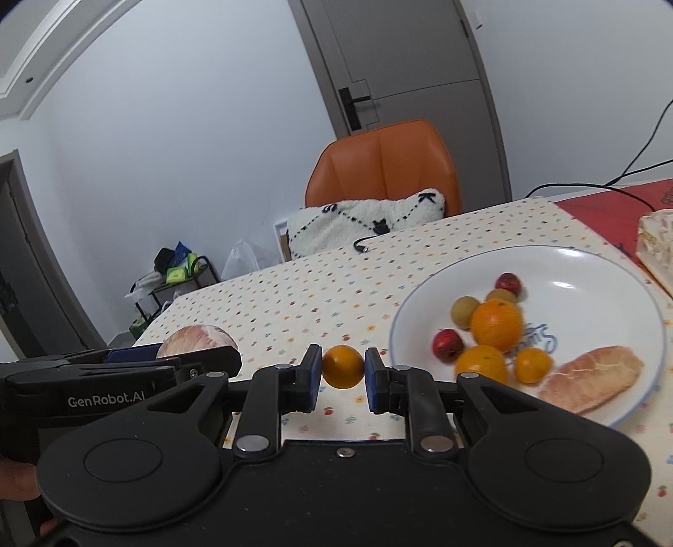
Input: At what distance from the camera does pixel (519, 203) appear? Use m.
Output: Its depth is about 0.457 m.
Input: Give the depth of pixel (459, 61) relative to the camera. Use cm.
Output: 131.1 cm.
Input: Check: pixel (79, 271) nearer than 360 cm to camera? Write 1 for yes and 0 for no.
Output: 1
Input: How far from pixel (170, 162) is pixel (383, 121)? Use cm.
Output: About 129.5 cm apart.
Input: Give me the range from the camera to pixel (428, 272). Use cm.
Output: About 36.5 cm from the camera.
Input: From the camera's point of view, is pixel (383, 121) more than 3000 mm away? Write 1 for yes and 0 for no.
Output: 0
